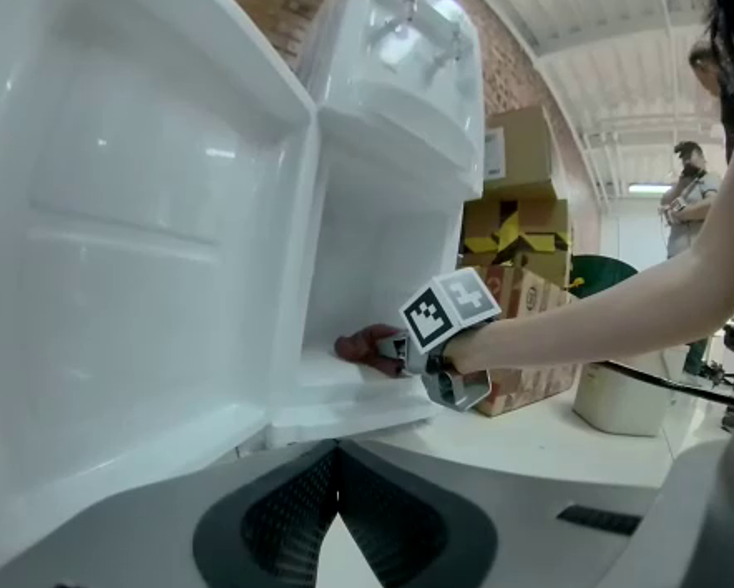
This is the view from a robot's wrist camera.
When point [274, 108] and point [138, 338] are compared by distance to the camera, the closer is point [138, 338].
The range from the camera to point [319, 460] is 8.1cm.
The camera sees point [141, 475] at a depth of 10.3cm.
